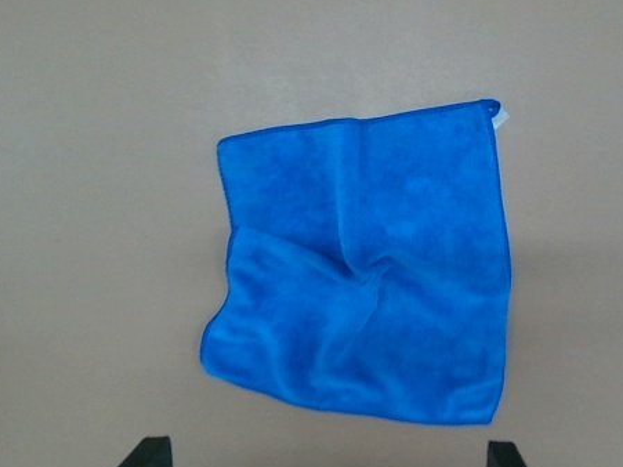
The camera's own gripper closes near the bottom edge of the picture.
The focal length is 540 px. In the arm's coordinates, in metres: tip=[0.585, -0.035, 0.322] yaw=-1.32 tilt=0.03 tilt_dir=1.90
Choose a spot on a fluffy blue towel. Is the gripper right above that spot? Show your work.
Fluffy blue towel: at (368, 265)
Spot straight below the gripper: (362, 285)
Error right in the picture ~ 0.005 m
Error up in the picture ~ 0.017 m
Picture right, in the arm's axes = (cos(yaw), sin(yaw)) = (cos(-1.32), sin(-1.32)) = (0.248, -0.969)
Picture up, in the arm's axes = (-sin(yaw), cos(yaw)) = (0.969, 0.248)
Move = error right * picture right + error up * picture up = 0.005 * (0.248, -0.969) + 0.017 * (0.969, 0.248) = (0.018, -0.001) m
Goal = tip + move = (0.585, -0.035) + (0.018, -0.001) = (0.603, -0.036) m
Distance to move = sqrt(0.018**2 + (-0.001)**2) = 0.018 m
Lined up (within 0.02 m)? 0.018 < 0.02, so yes
